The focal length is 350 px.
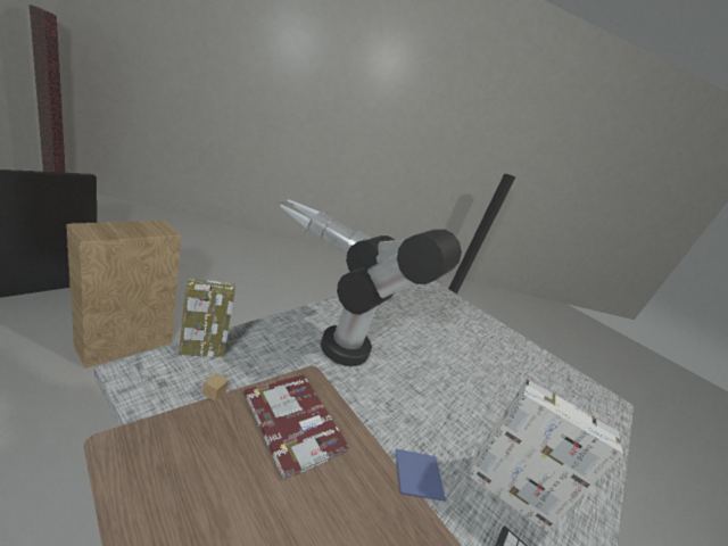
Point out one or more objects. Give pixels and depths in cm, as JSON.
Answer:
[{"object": "book", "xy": [295, 424], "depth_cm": 67.5}, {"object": "block", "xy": [215, 387], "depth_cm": 66.7}, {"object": "box", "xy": [544, 455], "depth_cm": 62.1}]

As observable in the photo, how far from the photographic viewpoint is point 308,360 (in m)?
0.86

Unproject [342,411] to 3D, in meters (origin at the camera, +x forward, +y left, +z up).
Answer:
(0.753, 0.045, -0.295)

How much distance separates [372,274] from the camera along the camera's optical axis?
2.609ft

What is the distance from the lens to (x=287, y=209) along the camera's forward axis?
0.92 metres

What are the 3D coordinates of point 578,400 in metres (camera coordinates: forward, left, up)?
(1.066, -0.648, -0.387)

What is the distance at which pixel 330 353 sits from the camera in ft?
2.86

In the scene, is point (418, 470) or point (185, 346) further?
point (185, 346)

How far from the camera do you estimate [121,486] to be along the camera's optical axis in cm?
50.9

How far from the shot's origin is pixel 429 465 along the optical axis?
69.5 cm

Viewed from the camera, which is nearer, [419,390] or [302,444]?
[302,444]

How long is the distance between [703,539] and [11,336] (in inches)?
138.73

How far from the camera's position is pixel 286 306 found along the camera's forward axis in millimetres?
2464

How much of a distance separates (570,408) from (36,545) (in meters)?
1.49

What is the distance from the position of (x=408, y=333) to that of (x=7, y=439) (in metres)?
1.46

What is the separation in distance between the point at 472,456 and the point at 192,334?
0.64 meters

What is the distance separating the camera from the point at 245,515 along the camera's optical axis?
525 mm

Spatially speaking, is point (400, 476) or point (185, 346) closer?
point (400, 476)
